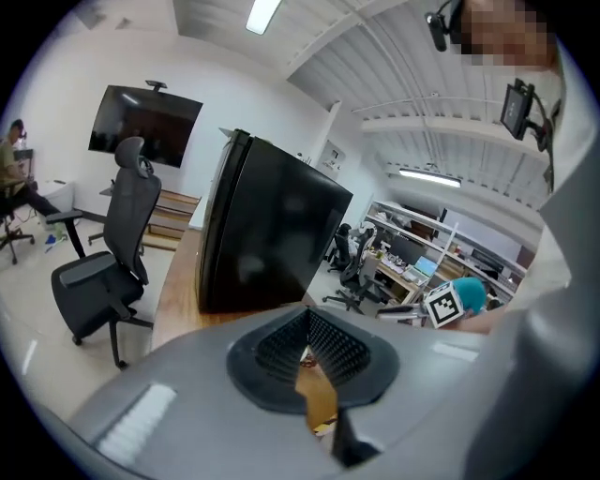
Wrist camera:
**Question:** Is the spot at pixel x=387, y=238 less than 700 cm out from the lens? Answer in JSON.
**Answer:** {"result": true}

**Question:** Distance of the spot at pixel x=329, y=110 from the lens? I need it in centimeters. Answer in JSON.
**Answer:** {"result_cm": 190.4}

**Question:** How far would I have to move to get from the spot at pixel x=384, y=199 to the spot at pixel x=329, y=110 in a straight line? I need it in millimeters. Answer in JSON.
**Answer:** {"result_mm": 2824}

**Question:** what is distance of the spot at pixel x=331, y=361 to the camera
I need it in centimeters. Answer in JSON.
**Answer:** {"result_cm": 7.7}

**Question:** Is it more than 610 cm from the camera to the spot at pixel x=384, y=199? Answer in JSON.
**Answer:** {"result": false}

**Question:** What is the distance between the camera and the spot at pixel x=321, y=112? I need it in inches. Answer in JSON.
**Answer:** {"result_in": 72.8}

